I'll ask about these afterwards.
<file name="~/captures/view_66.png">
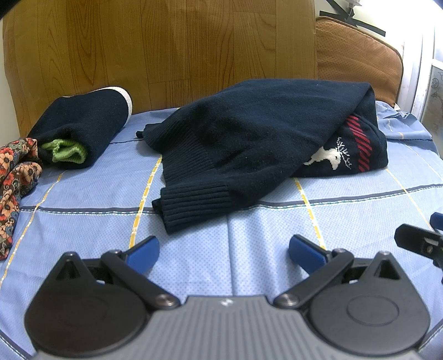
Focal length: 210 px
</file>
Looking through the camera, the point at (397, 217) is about 14.9 centimetres away.
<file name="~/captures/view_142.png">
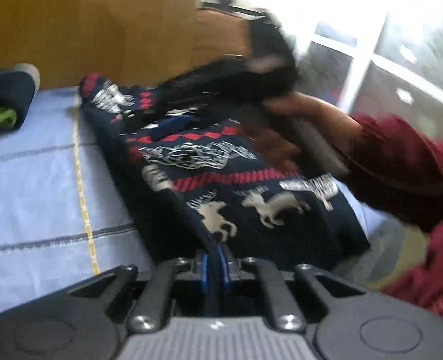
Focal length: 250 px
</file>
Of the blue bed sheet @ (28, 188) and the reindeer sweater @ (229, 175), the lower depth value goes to the blue bed sheet.
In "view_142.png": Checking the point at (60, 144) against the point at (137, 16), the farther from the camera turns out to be the point at (137, 16).
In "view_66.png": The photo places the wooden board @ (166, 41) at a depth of 29.5 centimetres.
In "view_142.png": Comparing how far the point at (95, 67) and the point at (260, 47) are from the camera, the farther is the point at (95, 67).
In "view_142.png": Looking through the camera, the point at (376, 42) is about 50.4 centimetres away.
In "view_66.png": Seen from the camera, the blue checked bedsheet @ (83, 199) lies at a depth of 17.4 centimetres.
